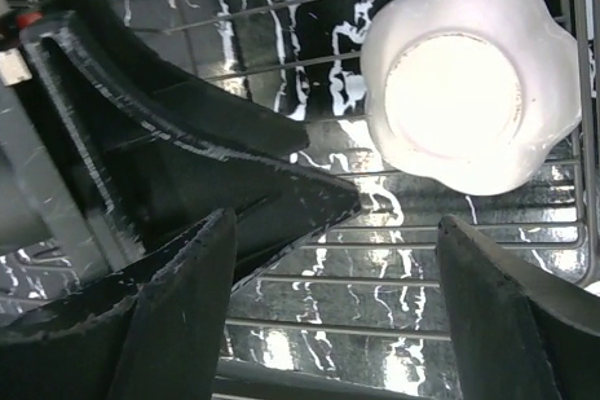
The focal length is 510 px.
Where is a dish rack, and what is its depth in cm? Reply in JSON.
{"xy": [316, 316], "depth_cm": 33.4}
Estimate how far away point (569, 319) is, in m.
0.07
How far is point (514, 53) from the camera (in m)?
0.19
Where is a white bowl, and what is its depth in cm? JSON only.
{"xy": [468, 64], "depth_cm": 18.5}
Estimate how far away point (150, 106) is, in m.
0.14
